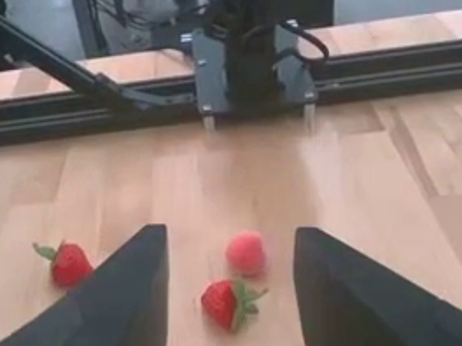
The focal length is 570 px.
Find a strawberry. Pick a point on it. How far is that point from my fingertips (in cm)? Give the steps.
Where the fingertips would meet: pixel (235, 272), depth ≈ 10.9 cm
Strawberry: pixel (231, 297), depth ≈ 39.6 cm
Forward = object depth − fingertip depth = 39.6 − 10.9 = 28.7 cm
Right of the fingertips ≈ 2.5 cm
Down from the fingertips ≈ 6.7 cm
Straight-line distance = √(forward² + right² + down²) = √(28.7² + 2.5² + 6.7²) = 29.6 cm
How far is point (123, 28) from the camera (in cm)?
279.7
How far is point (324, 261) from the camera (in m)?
0.09
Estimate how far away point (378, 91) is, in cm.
61.2
